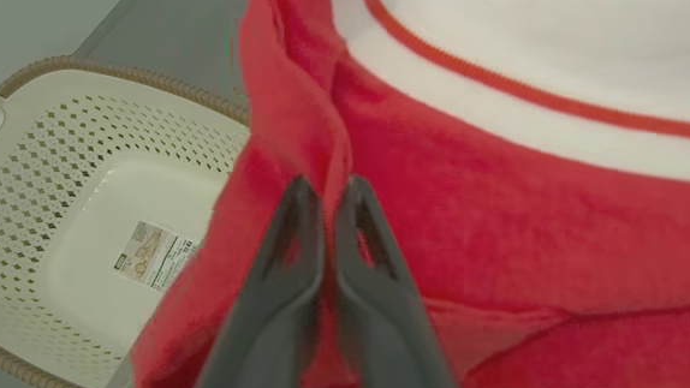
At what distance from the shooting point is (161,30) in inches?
25.58

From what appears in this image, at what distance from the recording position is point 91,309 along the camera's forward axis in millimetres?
568

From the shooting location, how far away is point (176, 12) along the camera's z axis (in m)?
0.659

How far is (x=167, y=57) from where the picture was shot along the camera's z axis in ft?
2.086

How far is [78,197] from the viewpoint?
59.9cm

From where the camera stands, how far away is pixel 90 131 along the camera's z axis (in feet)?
1.832

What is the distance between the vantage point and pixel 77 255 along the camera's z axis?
590 millimetres

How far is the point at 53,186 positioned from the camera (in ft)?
1.891

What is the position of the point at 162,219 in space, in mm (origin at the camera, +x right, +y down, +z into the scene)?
(-187, 26, 594)

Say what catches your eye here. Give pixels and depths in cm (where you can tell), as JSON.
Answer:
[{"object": "garment", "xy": [683, 109]}, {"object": "cream perforated laundry basket", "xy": [70, 231], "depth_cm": 59.9}]
